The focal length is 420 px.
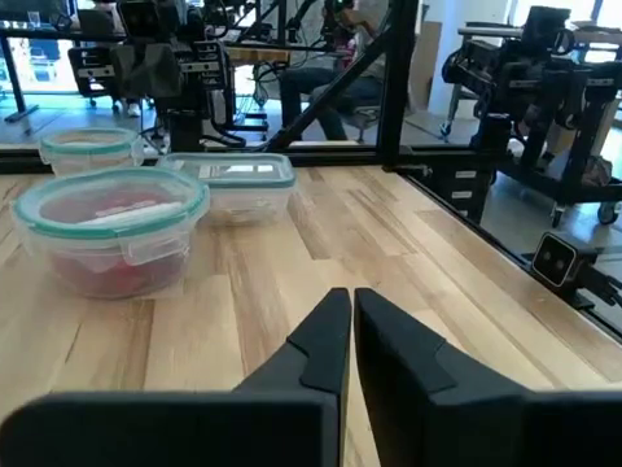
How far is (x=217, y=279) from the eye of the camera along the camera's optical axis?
0.419m

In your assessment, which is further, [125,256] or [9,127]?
[9,127]

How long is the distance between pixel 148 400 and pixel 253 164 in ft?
1.905

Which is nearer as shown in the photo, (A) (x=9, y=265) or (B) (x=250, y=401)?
(B) (x=250, y=401)

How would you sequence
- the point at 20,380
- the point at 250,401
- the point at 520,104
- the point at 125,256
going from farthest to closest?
the point at 520,104
the point at 125,256
the point at 20,380
the point at 250,401

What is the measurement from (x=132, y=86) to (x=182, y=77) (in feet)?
0.279

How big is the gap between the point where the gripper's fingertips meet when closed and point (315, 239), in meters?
0.403

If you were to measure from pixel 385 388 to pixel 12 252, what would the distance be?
1.602 feet

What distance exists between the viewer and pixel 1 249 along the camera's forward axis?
44.1cm

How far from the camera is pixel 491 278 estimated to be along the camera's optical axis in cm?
45.5

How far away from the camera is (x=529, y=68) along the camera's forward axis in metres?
0.726

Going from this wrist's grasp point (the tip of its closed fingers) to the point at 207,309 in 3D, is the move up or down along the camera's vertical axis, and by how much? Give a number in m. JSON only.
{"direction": "down", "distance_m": 0.047}

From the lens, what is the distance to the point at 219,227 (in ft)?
1.719

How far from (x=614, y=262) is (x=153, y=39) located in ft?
8.047

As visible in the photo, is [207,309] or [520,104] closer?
[207,309]

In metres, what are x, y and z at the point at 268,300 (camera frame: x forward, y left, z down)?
(0.393, 0.039, 0.062)

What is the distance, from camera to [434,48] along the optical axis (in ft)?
12.077

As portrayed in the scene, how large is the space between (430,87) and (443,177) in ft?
10.585

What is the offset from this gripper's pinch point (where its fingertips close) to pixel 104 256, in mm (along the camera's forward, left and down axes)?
(250, 188, -1)

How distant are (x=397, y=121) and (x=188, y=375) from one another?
63.5 cm

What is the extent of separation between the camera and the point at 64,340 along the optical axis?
0.327 m

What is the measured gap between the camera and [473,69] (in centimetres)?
90.0

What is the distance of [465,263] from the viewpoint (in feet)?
1.580

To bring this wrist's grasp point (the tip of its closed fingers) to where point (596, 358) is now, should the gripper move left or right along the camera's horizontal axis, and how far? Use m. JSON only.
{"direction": "right", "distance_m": 0.229}

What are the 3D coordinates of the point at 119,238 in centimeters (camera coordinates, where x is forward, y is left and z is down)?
(34.4, 15.6, 0.4)

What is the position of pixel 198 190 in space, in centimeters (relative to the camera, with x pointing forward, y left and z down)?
(42.4, 11.3, -4.4)

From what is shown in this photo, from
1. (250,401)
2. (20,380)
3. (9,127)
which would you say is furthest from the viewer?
(9,127)
